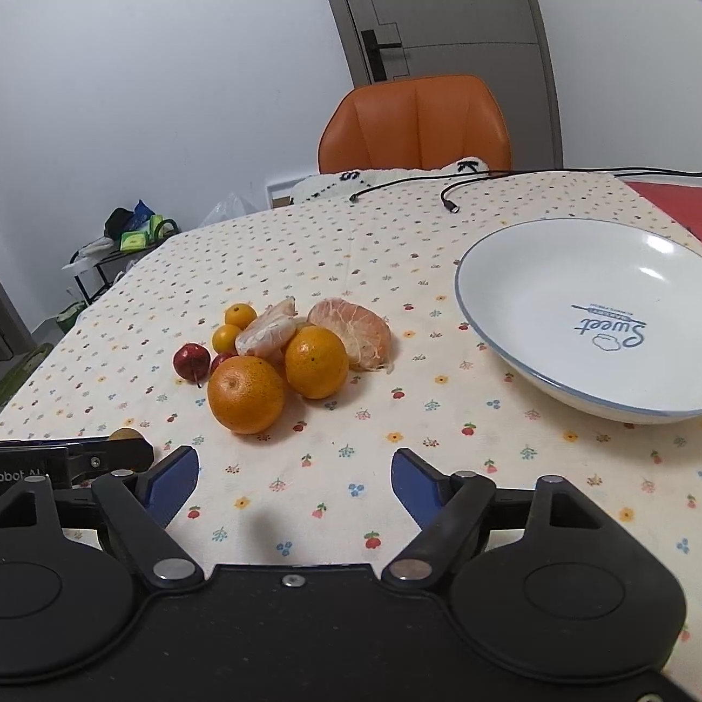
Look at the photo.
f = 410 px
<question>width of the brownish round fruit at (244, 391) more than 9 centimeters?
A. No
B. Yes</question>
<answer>A.</answer>
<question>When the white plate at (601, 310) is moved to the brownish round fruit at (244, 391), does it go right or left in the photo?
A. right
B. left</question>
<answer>B.</answer>
